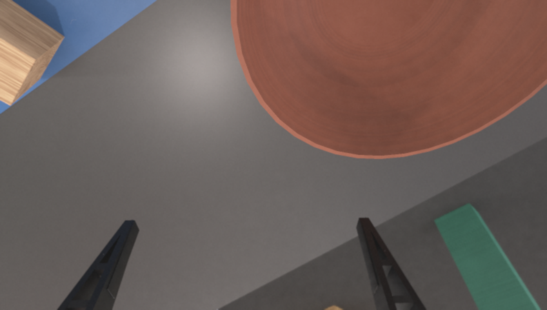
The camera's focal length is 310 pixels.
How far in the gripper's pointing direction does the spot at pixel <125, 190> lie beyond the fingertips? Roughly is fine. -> 15 cm
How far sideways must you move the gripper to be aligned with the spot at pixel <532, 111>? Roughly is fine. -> 25 cm to the right
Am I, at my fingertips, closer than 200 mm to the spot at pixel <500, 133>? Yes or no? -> no
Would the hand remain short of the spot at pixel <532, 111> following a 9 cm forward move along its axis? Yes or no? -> yes
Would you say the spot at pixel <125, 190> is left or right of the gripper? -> left
